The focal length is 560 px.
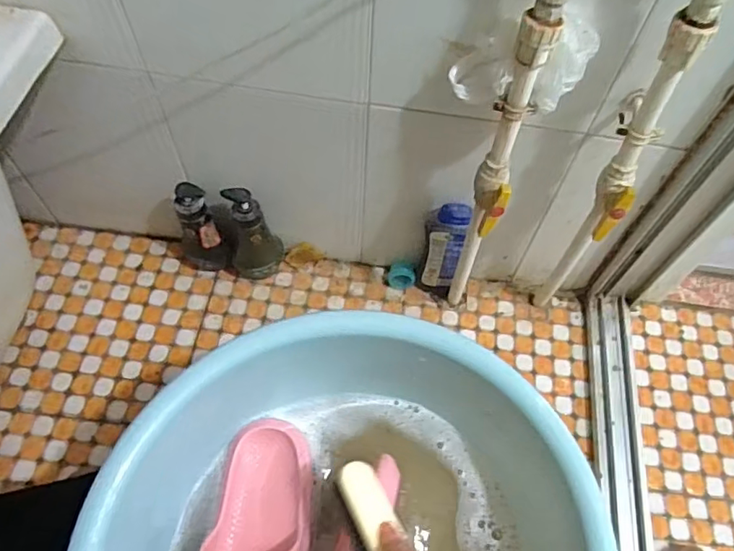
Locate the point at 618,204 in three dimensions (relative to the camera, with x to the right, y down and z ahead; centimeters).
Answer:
(26.5, -7.4, 57.5)

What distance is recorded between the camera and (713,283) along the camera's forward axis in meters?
0.902

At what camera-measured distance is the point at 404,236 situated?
2.857 feet

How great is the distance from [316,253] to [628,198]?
51.1 centimetres

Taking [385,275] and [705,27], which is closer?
[705,27]

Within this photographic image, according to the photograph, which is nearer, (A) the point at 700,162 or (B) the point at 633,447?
(A) the point at 700,162

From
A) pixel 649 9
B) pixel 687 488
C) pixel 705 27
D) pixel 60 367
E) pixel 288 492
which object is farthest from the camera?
pixel 60 367

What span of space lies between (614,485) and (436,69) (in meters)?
0.579

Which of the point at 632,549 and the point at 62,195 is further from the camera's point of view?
the point at 62,195

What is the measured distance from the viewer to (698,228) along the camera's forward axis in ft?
2.293

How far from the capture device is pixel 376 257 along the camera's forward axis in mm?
908

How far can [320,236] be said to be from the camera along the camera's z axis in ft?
2.913

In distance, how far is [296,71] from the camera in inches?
23.77

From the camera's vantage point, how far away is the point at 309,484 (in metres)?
0.593

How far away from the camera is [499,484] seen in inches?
23.68

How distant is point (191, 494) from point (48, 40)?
1.557 ft

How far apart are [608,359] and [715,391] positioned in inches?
6.94

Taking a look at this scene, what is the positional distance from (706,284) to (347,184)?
2.047 ft

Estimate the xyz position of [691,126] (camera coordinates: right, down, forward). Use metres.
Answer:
(0.352, -0.162, 0.588)

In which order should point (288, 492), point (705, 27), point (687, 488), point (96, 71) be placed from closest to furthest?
point (705, 27) → point (288, 492) → point (96, 71) → point (687, 488)

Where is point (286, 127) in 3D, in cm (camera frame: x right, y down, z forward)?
(-9.9, -18.3, 70.2)

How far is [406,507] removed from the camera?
0.597 metres

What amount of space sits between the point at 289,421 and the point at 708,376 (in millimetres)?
653
